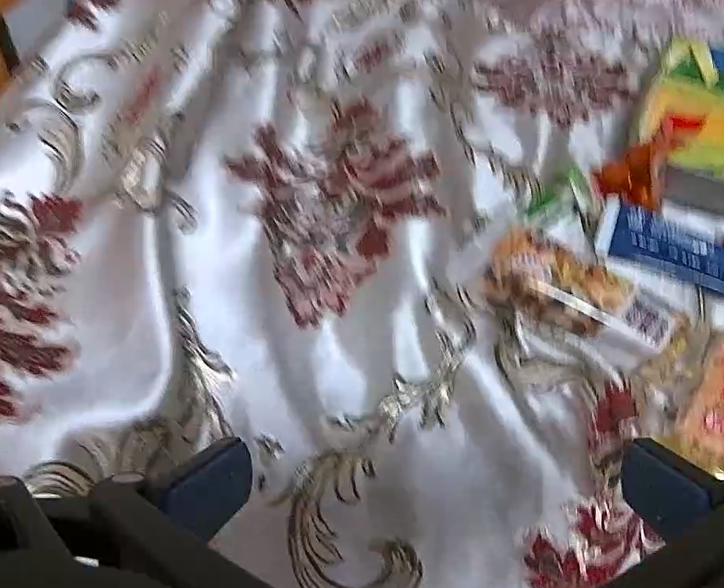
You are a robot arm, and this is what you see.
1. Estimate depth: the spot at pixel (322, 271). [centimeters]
About 34.8 centimeters from the camera.
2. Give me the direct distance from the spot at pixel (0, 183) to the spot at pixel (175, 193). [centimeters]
Best guess: 10.8 centimeters.
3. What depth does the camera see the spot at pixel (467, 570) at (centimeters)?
That's 23.5 centimeters.
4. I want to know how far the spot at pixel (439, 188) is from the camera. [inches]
14.4 inches from the camera.
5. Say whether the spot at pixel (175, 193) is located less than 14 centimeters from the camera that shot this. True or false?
false
